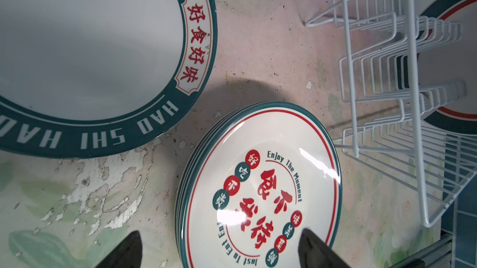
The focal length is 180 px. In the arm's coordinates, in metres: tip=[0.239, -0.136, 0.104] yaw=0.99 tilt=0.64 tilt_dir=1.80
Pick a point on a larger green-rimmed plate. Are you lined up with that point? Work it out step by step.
Larger green-rimmed plate: pixel (76, 37)
Going straight down, the gripper lands at: (183, 199)
Error right in the image ≈ -0.069 m
Error up in the image ≈ 0.111 m
Image right, in the arm's axes = (cos(yaw), sin(yaw)) = (cos(0.99), sin(0.99)) = (0.549, 0.836)
Image up, in the arm's axes = (-sin(yaw), cos(yaw)) = (-0.836, 0.549)
Move = error right × image right + error up × image up = -0.069 × (0.549, 0.836) + 0.111 × (-0.836, 0.549) = (-0.131, 0.003) m
Target = tip + move = (0.239, -0.136) + (-0.131, 0.003) = (0.108, -0.133) m
Distance to move = √((-0.131)² + 0.003²) = 0.131 m
Lined up (within 0.02 m)? 0.131 ≥ 0.02, so no
